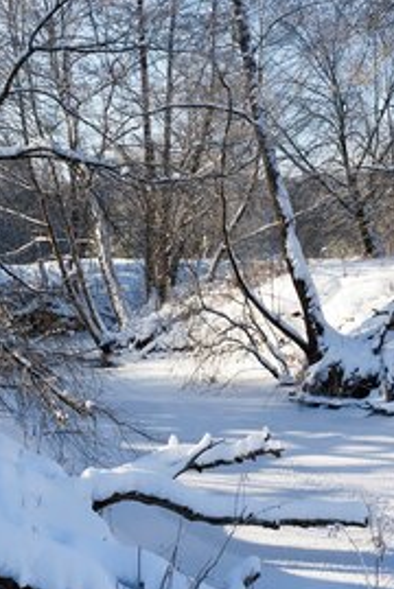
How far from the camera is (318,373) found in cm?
1227

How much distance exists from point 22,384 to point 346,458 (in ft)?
14.3

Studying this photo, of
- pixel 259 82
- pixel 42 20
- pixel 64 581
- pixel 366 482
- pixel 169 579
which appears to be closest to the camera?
pixel 64 581

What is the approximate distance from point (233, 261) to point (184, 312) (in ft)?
3.47

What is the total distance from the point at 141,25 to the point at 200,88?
9.48ft

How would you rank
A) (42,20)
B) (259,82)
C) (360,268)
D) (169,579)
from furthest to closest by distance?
(360,268) > (259,82) > (42,20) > (169,579)

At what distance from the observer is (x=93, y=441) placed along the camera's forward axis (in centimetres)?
569

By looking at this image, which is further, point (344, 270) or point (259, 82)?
point (344, 270)

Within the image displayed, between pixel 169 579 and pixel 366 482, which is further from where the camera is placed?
pixel 366 482

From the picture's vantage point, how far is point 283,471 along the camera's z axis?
27.3 ft

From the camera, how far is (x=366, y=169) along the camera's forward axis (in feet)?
37.0

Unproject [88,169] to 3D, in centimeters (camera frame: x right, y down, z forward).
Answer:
(-71, -81, 629)

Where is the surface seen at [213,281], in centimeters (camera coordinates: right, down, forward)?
(27, -23, 1652)

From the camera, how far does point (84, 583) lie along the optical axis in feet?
10.3

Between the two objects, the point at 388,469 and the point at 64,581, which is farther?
the point at 388,469

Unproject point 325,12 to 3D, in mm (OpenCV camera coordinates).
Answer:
(2035, -4492, 15404)

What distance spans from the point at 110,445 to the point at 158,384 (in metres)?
7.35

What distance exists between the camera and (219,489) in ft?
24.9

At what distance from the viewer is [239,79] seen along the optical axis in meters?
13.7

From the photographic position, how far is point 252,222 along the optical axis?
22.2m

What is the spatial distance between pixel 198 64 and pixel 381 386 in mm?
6067

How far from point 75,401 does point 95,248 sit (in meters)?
14.7

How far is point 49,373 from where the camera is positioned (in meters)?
5.55
